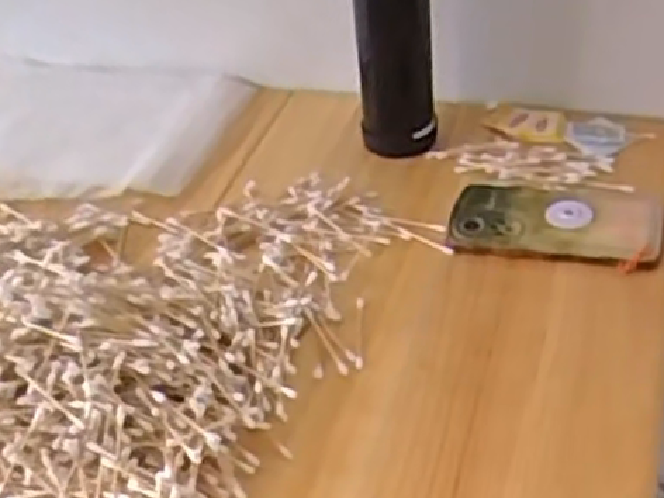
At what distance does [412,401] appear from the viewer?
64.6 cm

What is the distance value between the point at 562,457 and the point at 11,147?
62.0cm

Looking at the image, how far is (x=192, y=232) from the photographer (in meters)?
0.783

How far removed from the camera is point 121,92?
1009 millimetres

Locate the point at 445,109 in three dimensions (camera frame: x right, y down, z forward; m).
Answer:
(0.106, -0.128, 0.912)

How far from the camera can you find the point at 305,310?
71.2 cm

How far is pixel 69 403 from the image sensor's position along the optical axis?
0.614 metres

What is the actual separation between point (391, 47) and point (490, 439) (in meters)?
0.383

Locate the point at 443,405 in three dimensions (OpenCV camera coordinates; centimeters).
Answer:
(7.4, 10.4, 63.8)

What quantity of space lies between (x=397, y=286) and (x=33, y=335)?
26.4cm

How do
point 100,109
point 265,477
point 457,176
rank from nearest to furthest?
point 265,477, point 457,176, point 100,109

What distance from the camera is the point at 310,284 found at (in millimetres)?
725

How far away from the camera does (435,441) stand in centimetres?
61.8

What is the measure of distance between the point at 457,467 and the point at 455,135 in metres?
0.402

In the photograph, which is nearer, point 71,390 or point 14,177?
point 71,390

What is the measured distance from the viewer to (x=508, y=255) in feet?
2.451

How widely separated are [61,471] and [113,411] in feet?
0.159

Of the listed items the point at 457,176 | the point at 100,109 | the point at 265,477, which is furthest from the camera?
the point at 100,109

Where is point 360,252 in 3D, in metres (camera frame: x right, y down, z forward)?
(0.023, 0.003, 0.769)

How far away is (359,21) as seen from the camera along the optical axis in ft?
2.717

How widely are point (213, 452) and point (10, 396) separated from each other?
0.442 ft

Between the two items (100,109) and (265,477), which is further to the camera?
(100,109)

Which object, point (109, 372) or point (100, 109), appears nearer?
point (109, 372)
